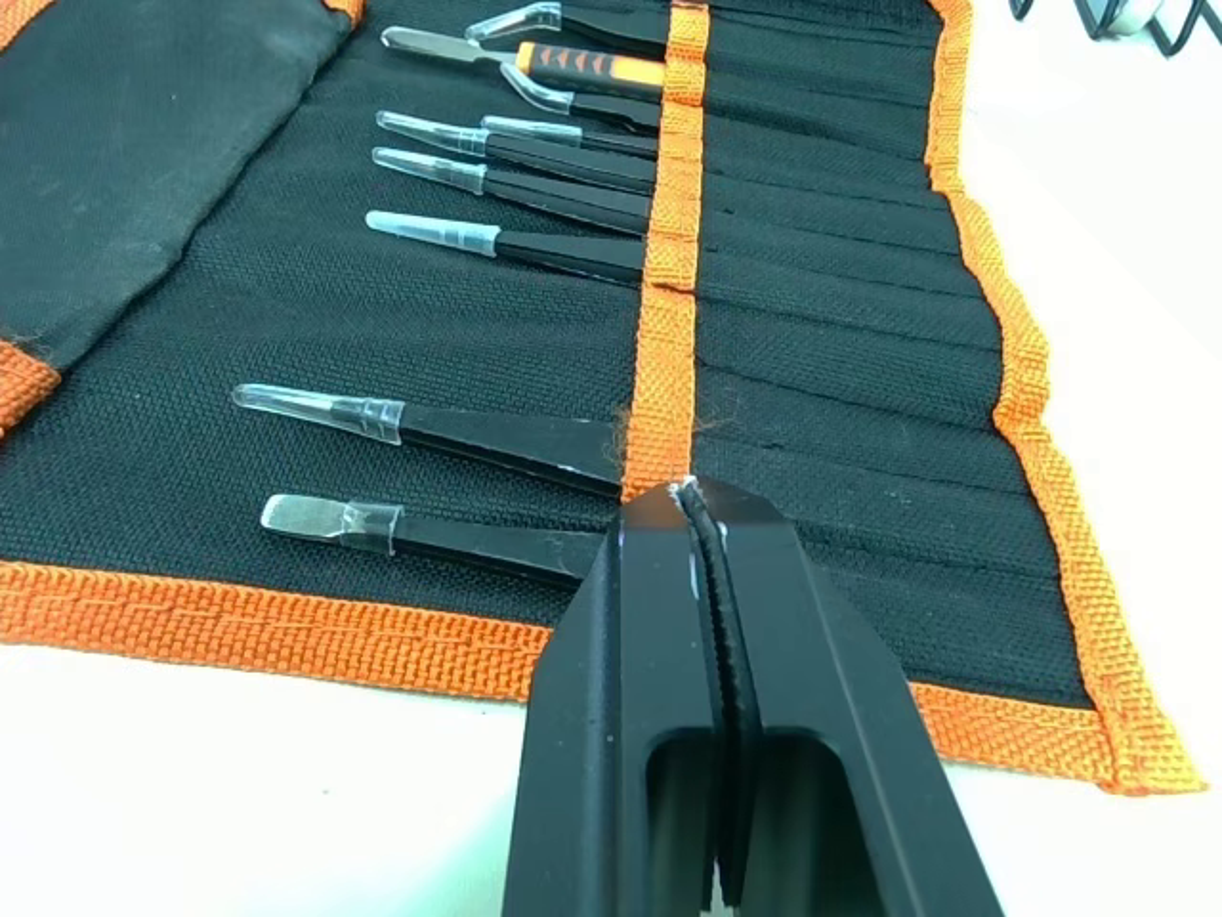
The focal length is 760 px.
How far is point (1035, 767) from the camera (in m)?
0.094
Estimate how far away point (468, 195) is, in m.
0.152
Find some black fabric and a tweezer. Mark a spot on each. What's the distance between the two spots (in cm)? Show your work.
Black fabric: at (850, 362), depth ≈ 13.1 cm
Tweezer: at (621, 211), depth ≈ 15.0 cm
Gap across the image ≈ 5.1 cm
Depth gap = 15.0 − 13.1 = 1.9 cm
Straight-line distance = √(gap across the image² + depth gap²) = √(5.1² + 1.9²) = 5.4 cm
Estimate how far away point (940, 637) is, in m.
0.102
